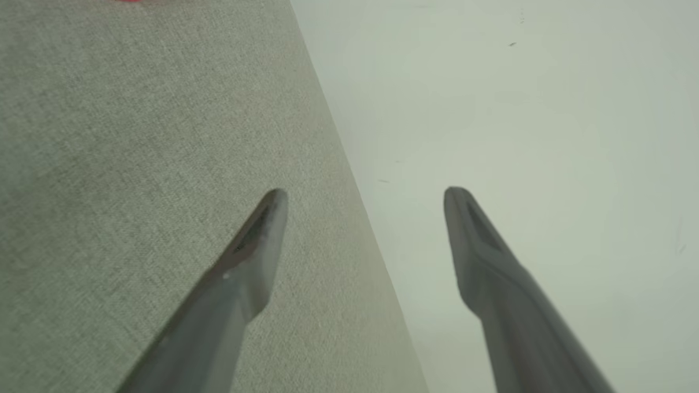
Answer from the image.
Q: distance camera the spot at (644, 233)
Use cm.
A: 68.0 cm.
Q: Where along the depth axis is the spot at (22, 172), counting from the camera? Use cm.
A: 12.6 cm.
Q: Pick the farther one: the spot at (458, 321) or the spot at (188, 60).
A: The spot at (458, 321).
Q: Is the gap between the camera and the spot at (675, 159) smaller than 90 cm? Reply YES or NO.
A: YES.
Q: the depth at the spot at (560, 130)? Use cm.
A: 60.0 cm.
